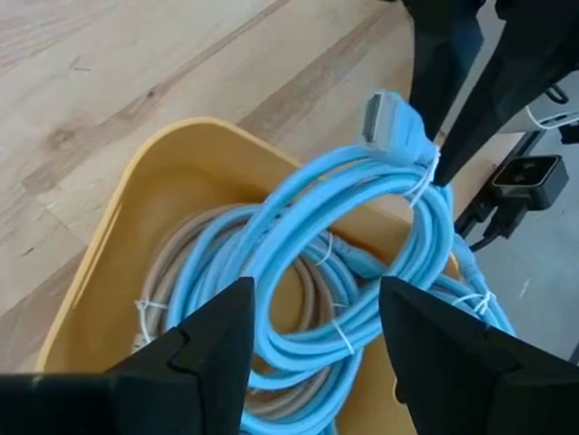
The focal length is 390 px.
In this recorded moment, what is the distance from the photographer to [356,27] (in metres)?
0.299

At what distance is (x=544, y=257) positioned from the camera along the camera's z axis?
1904mm

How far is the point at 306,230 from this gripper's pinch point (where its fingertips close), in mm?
31

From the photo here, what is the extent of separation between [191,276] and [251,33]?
0.167 metres

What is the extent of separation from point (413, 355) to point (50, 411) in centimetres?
7.2

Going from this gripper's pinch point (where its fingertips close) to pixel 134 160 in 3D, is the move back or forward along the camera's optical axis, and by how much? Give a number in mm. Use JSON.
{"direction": "forward", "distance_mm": 41}

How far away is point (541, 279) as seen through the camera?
189.5 cm

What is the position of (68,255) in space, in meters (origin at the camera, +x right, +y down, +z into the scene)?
(-0.121, 0.021, 0.209)

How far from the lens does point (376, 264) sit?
24.5 cm

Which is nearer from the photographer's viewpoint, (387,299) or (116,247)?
(387,299)

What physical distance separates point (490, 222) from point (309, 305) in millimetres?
194

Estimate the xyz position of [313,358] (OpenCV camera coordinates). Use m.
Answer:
(0.011, 0.067, 0.184)

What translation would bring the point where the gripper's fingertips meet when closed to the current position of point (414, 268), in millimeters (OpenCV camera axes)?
(53, 5, 82)

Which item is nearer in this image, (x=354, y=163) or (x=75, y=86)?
(x=354, y=163)

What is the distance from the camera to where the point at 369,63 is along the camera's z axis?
0.305 metres

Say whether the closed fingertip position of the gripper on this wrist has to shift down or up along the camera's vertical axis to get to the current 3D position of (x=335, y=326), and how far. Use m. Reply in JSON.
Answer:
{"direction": "down", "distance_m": 0.036}

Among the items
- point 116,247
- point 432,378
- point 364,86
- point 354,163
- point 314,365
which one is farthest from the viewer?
point 364,86

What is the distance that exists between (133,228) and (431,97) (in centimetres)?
16.1

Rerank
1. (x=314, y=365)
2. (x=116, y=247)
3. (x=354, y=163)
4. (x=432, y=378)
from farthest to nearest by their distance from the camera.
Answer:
(x=116, y=247) > (x=314, y=365) > (x=354, y=163) > (x=432, y=378)

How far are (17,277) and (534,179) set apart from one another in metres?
0.379

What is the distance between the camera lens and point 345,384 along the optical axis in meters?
0.211

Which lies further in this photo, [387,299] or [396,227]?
[396,227]

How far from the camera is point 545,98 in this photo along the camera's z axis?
343 mm

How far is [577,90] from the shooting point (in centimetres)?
33.5

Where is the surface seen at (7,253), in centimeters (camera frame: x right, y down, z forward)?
(-14.5, 1.8, 19.5)

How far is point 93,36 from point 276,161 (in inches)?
5.14

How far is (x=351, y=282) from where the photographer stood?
24.6 cm
